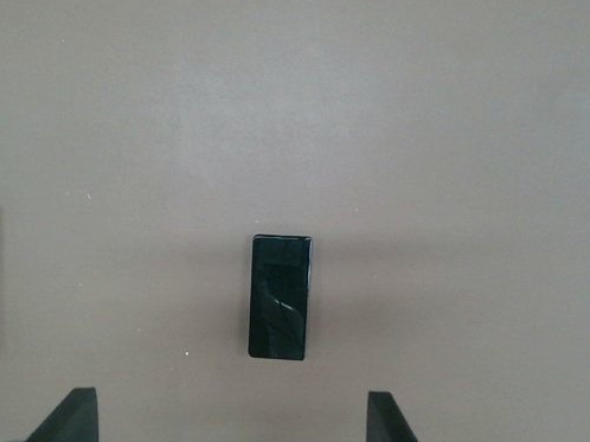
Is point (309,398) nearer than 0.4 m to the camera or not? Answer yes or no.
no

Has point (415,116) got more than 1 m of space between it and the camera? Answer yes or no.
no

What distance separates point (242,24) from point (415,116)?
Approximately 0.231 m.

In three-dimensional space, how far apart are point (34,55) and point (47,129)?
I get 0.089 m.

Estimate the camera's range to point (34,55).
0.536 m from the camera.

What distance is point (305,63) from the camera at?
0.546 m.

